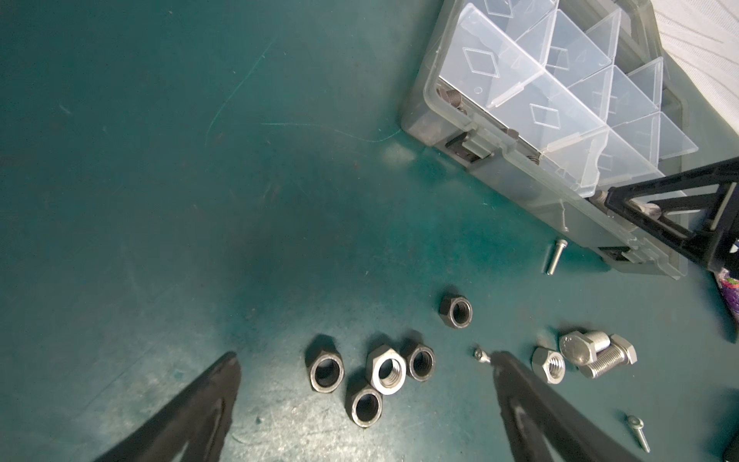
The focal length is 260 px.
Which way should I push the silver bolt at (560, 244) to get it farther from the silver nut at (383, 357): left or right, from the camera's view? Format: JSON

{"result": "right"}

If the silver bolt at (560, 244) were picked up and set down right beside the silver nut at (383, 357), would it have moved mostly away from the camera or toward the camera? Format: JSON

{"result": "toward the camera"}

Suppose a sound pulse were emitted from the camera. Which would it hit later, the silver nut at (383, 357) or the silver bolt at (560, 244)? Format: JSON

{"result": "the silver bolt"}

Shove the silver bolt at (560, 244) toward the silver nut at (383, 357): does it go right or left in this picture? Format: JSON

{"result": "left"}

